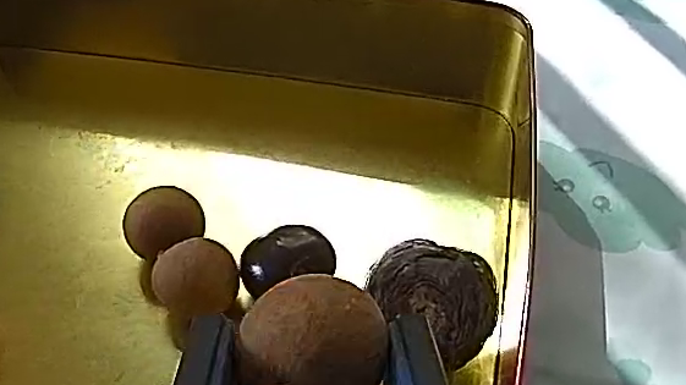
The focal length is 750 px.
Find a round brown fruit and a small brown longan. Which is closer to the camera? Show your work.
Round brown fruit: pixel (316, 333), depth ≈ 10.8 cm
Small brown longan: pixel (193, 278), depth ≈ 20.8 cm
Depths: 10.8 < 20.8
Closer to the camera: round brown fruit
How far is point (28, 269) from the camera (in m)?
0.232
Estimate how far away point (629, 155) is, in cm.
26.2
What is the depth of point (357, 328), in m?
0.110
